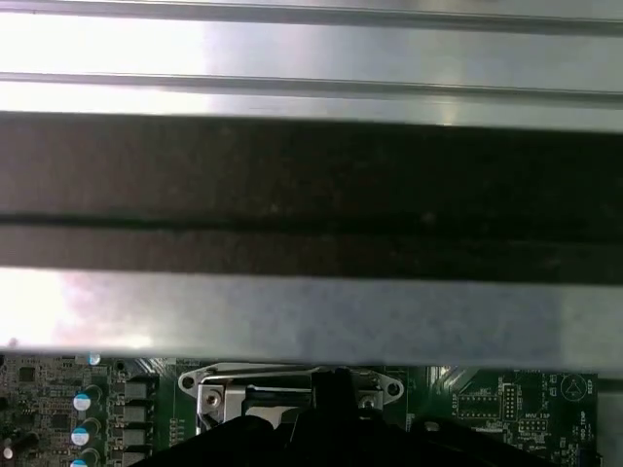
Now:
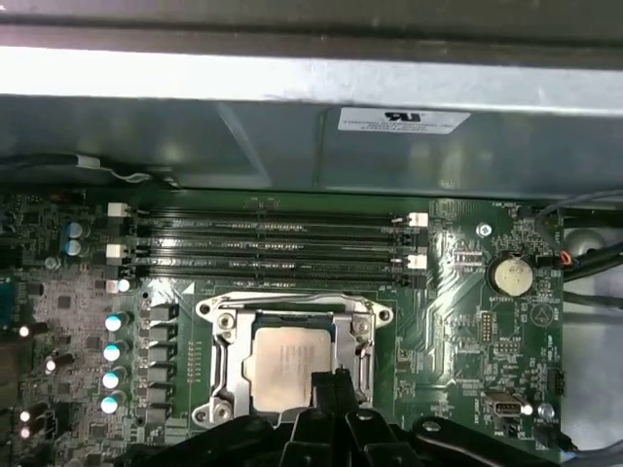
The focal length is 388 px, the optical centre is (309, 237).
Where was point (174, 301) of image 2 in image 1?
[153, 372]
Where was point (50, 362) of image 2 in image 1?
[8, 449]
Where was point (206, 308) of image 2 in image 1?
[190, 381]
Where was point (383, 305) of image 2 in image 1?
[391, 378]
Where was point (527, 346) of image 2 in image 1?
[556, 424]
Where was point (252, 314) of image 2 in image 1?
[242, 391]
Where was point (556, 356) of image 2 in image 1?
[590, 435]
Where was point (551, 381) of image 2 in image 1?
[584, 464]
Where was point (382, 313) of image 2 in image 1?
[391, 387]
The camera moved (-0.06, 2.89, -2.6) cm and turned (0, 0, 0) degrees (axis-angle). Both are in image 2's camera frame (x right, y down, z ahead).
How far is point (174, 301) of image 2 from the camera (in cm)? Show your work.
In image 1: (153, 372)
Lens distortion: small
Without the rotation = (153, 372) rotated by (0, 0, 0) degrees = (153, 372)
Disparity in y = 372 − 301 = 71 px
Pixels from centre = 372 − 237 = 135 px
Depth = (focal length × move down − pixels from centre × move ahead) / disparity = (388 × 2.89 − 135 × (-2.6)) / 71 = (1121.32 − (-351)) / 71 = 1472.32 / 71 = 20.7 cm
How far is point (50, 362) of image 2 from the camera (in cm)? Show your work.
In image 1: (8, 449)
Lens distortion: small
Without the rotation = (8, 449) rotated by (0, 0, 0) degrees = (8, 449)
Disparity in y = 449 − 362 = 87 px
Pixels from centre = 449 − 237 = 212 px
Depth = (focal length × move down − pixels from centre × move ahead) / disparity = (388 × 2.89 − 212 × (-2.6)) / 87 = (1121.32 − (-551.2)) / 87 = 1672.52 / 87 = 19.2 cm
